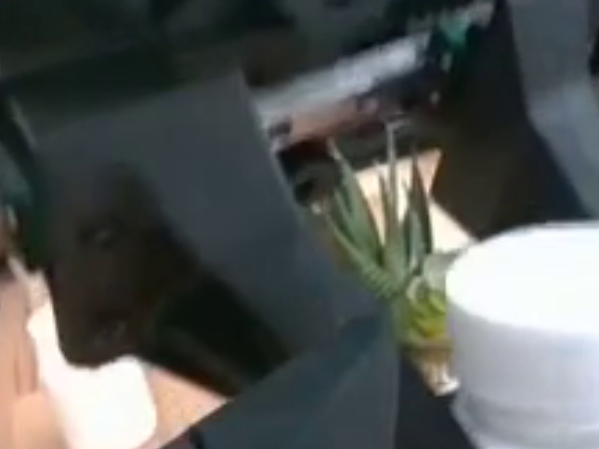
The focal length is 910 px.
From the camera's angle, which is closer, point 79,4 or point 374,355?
point 374,355

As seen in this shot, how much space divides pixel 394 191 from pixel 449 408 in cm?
27.9

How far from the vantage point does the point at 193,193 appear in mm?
132

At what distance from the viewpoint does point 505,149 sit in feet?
0.534

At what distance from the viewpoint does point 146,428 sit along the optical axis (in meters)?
0.463

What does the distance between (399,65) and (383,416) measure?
9.2 cm

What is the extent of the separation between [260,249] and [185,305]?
0.093ft

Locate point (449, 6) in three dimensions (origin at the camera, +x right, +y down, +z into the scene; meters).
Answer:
(0.029, -0.042, 0.172)

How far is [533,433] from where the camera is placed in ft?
0.390

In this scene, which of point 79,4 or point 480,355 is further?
point 79,4

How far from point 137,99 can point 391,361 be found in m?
0.058

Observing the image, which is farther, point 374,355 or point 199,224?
point 199,224

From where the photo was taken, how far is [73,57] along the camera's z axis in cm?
14.4

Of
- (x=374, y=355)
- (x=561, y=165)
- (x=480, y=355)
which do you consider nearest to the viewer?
(x=374, y=355)

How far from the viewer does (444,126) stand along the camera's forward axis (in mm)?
182

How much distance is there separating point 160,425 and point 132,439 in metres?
0.017

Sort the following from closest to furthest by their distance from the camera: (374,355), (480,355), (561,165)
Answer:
1. (374,355)
2. (480,355)
3. (561,165)

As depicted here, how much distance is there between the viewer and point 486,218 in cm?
17.7

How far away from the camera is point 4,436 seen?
0.497m

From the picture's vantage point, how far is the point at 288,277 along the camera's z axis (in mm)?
132

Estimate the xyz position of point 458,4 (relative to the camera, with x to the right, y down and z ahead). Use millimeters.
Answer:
(31, -43, 173)

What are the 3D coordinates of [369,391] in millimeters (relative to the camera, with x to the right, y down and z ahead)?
(7, 17, 92)
